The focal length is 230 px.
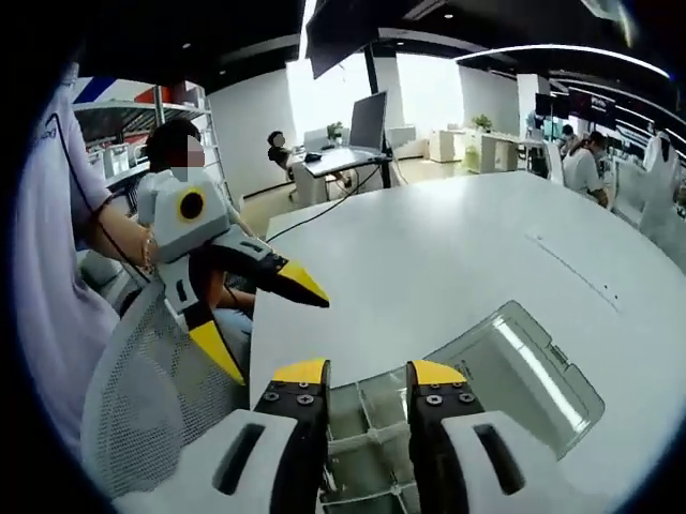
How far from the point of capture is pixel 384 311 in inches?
12.47

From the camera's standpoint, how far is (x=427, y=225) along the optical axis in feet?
1.670

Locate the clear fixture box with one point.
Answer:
[371,428]

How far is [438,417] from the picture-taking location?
6.1cm

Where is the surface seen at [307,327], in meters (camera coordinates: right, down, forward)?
(-0.076, 0.096, 0.311)

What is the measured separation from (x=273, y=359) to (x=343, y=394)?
0.126 meters

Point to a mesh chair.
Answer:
[150, 407]

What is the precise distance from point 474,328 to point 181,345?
33.4cm

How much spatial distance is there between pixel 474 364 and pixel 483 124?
4601 mm

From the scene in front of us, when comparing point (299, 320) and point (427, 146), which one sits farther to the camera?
point (427, 146)

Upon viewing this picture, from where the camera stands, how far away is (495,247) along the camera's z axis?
0.398 meters

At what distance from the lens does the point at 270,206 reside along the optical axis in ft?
11.322

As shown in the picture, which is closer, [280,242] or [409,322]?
[409,322]

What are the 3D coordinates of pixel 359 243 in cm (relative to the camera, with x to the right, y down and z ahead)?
(-0.1, -3.7, 48.0)

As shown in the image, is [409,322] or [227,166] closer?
[409,322]

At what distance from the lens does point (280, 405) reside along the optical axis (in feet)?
0.213

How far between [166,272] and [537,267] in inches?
20.90

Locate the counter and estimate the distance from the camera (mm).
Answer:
(450, 257), 395 mm

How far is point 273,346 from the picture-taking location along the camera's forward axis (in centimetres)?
28.6

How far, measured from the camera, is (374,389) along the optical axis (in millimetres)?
193
